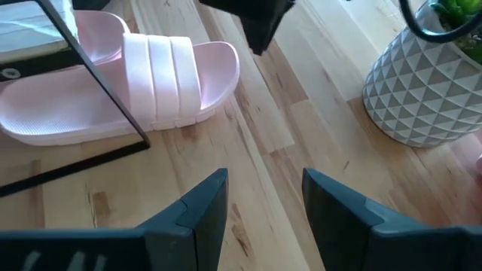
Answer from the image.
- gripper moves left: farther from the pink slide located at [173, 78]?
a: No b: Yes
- a: No
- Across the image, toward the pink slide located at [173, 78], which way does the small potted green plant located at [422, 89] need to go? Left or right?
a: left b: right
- a: left
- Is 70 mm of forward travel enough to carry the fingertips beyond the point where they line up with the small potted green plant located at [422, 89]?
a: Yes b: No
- b: No
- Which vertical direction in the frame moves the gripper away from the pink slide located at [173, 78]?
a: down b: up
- a: down
